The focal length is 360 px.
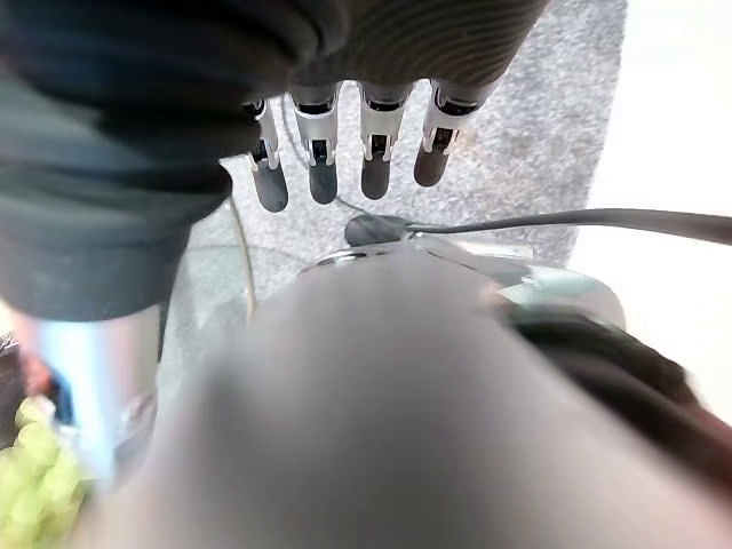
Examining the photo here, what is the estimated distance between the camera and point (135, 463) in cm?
9.5

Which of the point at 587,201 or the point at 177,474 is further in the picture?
the point at 587,201

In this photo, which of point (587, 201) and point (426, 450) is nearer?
point (426, 450)

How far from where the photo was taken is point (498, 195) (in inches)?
23.91

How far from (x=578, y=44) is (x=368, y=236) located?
1.444ft

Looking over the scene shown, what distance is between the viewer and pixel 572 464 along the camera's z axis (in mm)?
77

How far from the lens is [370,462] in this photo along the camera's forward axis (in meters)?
0.09

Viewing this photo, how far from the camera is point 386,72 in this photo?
0.09 meters

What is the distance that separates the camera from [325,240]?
0.65 metres

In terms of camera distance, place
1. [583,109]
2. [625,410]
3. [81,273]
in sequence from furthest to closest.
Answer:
[583,109]
[625,410]
[81,273]

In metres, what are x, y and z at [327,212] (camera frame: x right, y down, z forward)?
(-0.034, -0.144, 0.637)

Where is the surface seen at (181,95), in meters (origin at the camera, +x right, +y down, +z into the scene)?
(-0.022, -0.026, 0.048)

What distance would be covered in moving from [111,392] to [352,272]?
80 mm

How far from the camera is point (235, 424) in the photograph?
0.11m

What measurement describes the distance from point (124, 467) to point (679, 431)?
13.2cm

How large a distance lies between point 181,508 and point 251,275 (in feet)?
2.00

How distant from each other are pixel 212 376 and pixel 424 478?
78 millimetres

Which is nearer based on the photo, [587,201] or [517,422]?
[517,422]

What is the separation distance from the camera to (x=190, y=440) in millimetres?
104

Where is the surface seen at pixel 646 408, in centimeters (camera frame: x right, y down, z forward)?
(7.2, 2.7, 8.6)

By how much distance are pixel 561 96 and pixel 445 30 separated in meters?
0.66

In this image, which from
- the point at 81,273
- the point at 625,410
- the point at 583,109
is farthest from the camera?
the point at 583,109

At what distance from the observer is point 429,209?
622mm
